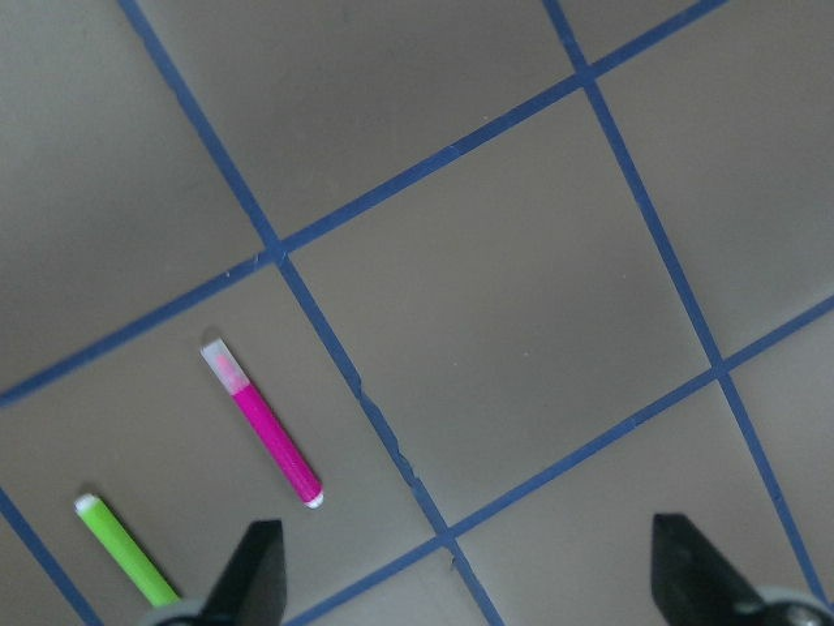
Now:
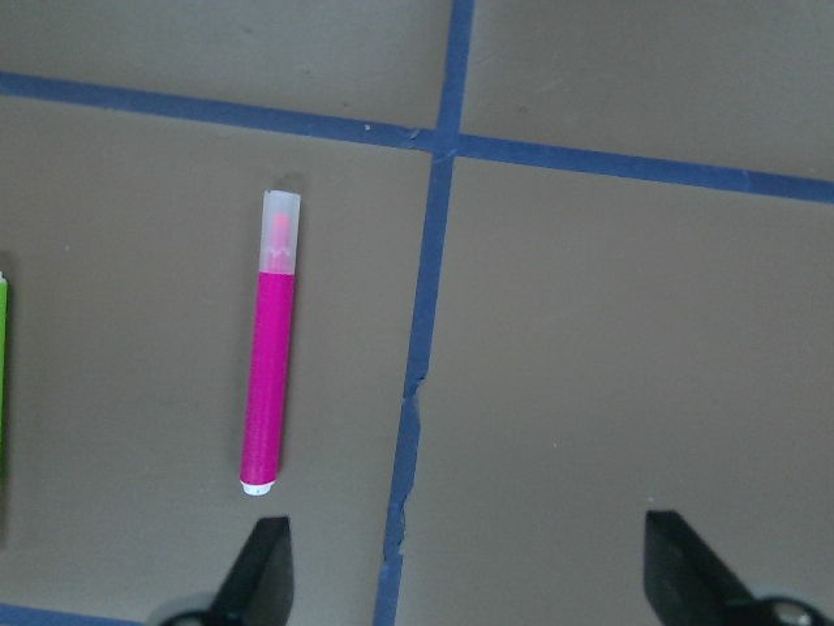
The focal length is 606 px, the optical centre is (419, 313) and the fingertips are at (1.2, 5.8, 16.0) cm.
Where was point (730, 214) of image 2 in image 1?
[459, 176]
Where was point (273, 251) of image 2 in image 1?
[229, 379]
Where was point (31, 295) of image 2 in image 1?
[116, 491]
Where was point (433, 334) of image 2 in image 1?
[348, 355]
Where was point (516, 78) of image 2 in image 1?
[290, 186]
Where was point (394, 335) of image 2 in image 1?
[328, 372]
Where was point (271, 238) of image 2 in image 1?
[222, 372]
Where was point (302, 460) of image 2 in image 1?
[328, 469]
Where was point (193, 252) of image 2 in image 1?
[183, 407]
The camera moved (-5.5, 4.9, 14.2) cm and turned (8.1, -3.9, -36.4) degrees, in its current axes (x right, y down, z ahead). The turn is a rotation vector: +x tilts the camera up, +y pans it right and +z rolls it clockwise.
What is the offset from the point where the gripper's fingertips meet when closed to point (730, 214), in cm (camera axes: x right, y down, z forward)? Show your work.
Same point in image 1: (459, 176)
Lens distortion: small
Without the rotation = (459, 176) rotated by (-8.1, 3.9, 36.4) degrees = (544, 320)
Shift in x = 544 - 730 = -186 px
Pixels from centre = 544 - 419 = 125 px
Depth = (focal length * move right - pixels from centre * move ahead) / shift = (606 * (-5.5) - 125 * 14.2) / (-186) = (-3333 - 1775) / (-186) = -5108 / (-186) = 27.5 cm
Right of the camera = (x - centre x) * depth / focal length = (730 - 419) * 27.5 / 606 = 14.1 cm
Down from the camera = (y - centre y) * depth / focal length = (214 - 313) * 27.5 / 606 = -4.5 cm
Offset = (right, down, depth) - fingertips = (14.1, -4.5, 27.5) - (1.2, 5.8, 16.0) = (12.9, -10.3, 11.5) cm
If I closed now, would that point be between the fingertips? no
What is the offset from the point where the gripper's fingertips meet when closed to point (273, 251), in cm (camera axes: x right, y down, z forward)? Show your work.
Same point in image 1: (229, 379)
Lens distortion: small
Without the rotation = (229, 379) rotated by (-8.1, 3.9, 36.4) degrees = (241, 346)
Shift in y = 346 - 251 = 95 px
Pixels from centre = 346 - 313 = 33 px
Depth = (focal length * move down - pixels from centre * move ahead) / shift = (606 * 4.9 - 33 * 14.2) / 95 = (2969.4 - 468.6) / 95 = 2500.8 / 95 = 26.3 cm
Right of the camera = (x - centre x) * depth / focal length = (273 - 419) * 26.3 / 606 = -6.3 cm
Down from the camera = (y - centre y) * depth / focal length = (251 - 313) * 26.3 / 606 = -2.7 cm
Offset = (right, down, depth) - fingertips = (-6.3, -2.7, 26.3) - (1.2, 5.8, 16.0) = (-7.5, -8.5, 10.3) cm
If I closed now, would that point be between the fingertips? no
